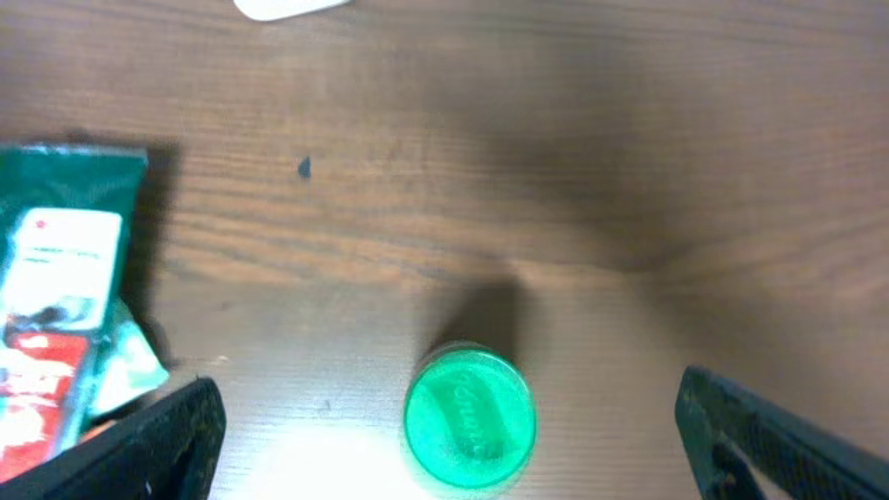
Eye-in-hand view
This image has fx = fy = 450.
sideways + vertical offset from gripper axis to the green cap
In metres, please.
0.01 metres right, then 0.08 metres down
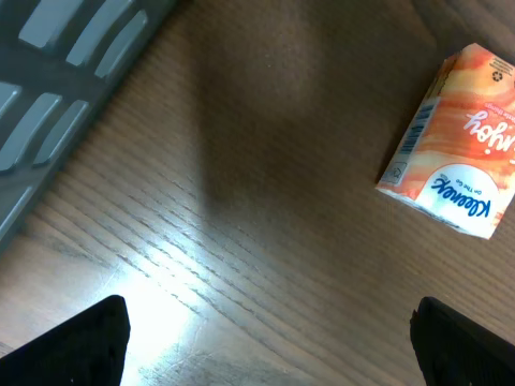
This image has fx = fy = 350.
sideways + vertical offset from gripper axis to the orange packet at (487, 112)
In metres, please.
0.10 metres right, then 0.04 metres up
